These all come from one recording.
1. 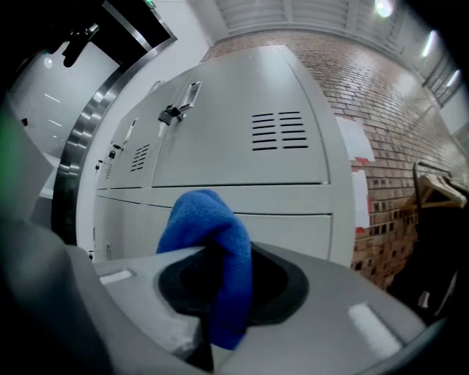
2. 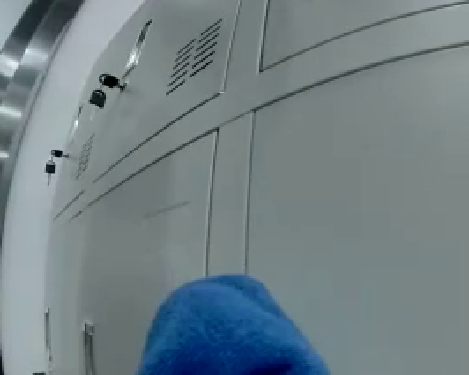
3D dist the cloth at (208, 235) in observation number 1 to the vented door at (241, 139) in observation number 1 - 119 mm
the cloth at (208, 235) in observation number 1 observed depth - 82 mm
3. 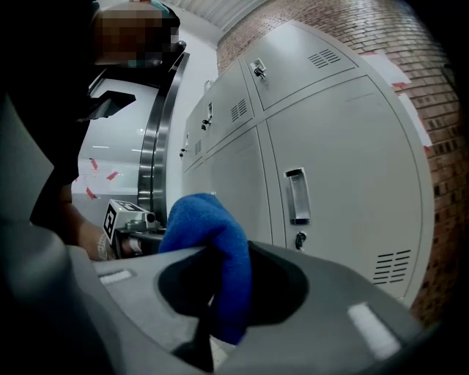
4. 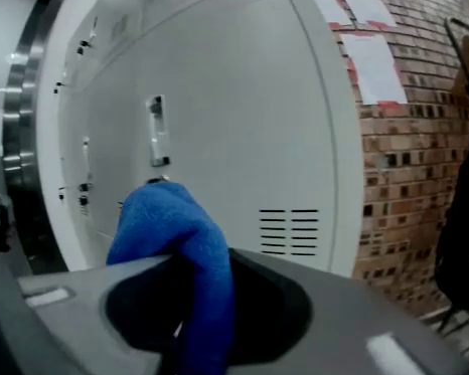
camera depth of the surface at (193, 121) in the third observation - 624 mm
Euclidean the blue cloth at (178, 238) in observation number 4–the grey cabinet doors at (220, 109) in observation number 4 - 155 mm
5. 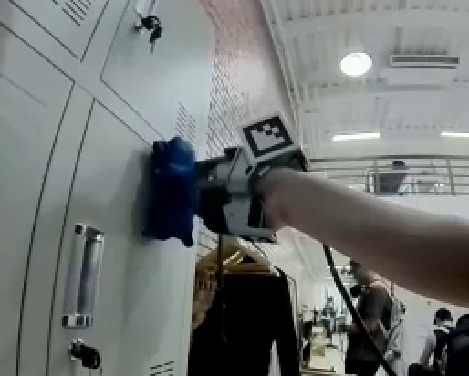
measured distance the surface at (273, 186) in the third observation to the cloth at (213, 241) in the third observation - 190 mm
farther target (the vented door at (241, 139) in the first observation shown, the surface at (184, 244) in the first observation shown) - the vented door at (241, 139) in the first observation shown
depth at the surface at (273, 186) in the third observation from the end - 235 mm
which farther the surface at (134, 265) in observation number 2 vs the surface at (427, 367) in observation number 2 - the surface at (134, 265) in observation number 2
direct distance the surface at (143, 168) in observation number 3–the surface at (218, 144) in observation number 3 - 677 mm
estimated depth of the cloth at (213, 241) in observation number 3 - 79 mm
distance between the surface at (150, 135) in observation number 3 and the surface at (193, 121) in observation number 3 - 434 mm
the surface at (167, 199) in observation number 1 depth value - 153 mm
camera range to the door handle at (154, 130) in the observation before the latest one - 204 mm
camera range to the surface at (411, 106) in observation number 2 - 101 mm
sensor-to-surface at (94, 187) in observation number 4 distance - 302 mm
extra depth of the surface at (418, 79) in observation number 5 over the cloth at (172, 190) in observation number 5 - 4124 mm
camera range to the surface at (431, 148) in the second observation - 90 mm
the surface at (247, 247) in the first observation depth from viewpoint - 86 mm
